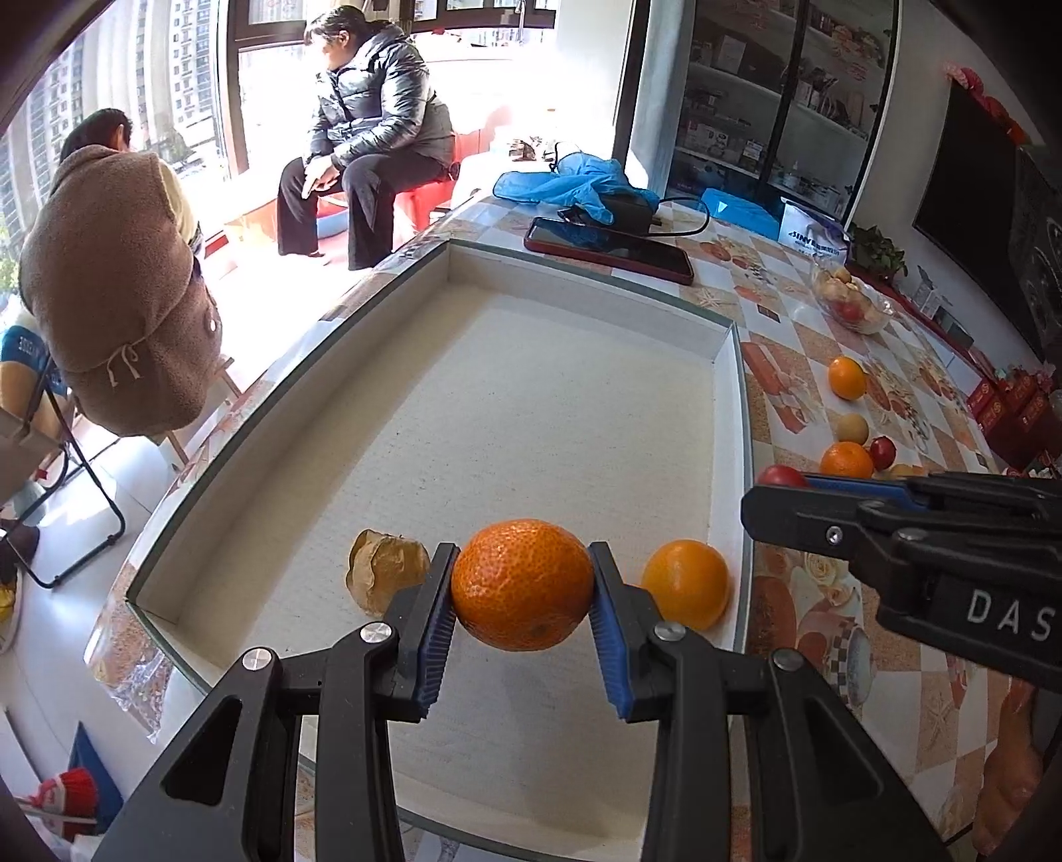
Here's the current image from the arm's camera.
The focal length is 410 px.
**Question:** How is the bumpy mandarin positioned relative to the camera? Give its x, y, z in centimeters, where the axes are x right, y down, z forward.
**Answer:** (0.0, 3.0, 9.0)

